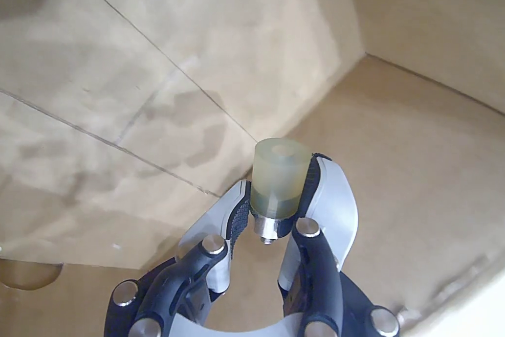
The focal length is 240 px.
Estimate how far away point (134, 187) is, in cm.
17.4
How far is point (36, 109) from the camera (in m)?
0.115
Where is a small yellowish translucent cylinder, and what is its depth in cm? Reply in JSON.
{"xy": [277, 176], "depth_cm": 9.9}
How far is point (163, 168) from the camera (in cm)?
17.6
